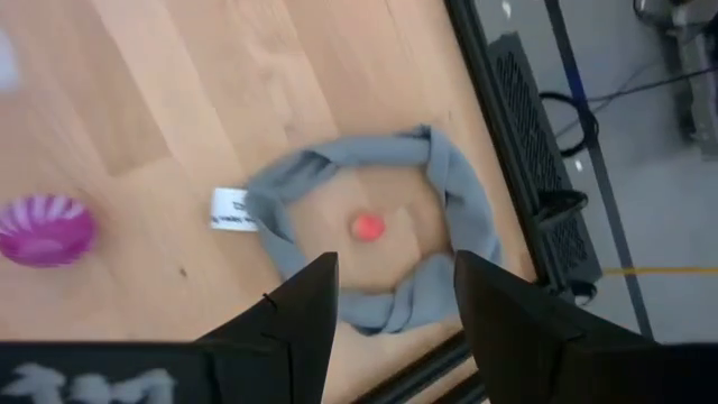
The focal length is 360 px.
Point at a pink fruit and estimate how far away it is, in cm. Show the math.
Position in the image: (46, 220)
Edges: (47, 195), (47, 266)
Size in the image = 266 − 195 = 71 px
True size ≈ 4.9 cm
Depth = focal length × true size / size in the image = 360 × 4.9 / 71 = 24.8 cm
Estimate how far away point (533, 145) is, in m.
0.774
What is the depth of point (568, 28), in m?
1.546
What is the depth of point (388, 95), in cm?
36.0
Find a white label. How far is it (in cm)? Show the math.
Position in the image: (230, 217)
Edges: (233, 189), (233, 230)
Size in the image = 230 − 189 = 41 px
True size ≈ 3.6 cm
Depth = focal length × true size / size in the image = 360 × 3.6 / 41 = 31.6 cm
